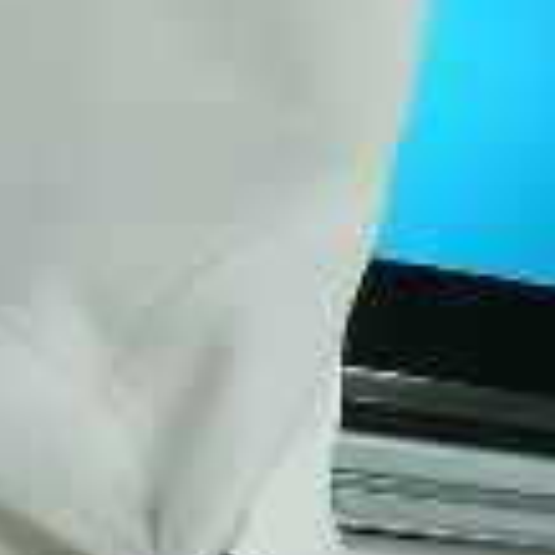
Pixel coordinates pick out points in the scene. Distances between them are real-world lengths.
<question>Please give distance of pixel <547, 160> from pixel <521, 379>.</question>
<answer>Roughly 8.0cm.</answer>
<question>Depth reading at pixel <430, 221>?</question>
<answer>Roughly 42.1cm.</answer>
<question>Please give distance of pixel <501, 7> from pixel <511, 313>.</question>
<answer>Roughly 10.5cm.</answer>
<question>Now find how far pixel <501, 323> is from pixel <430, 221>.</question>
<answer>Roughly 4.9cm.</answer>
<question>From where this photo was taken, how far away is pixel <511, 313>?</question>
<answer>Roughly 43.7cm.</answer>
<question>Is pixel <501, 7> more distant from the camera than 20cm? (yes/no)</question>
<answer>Yes.</answer>
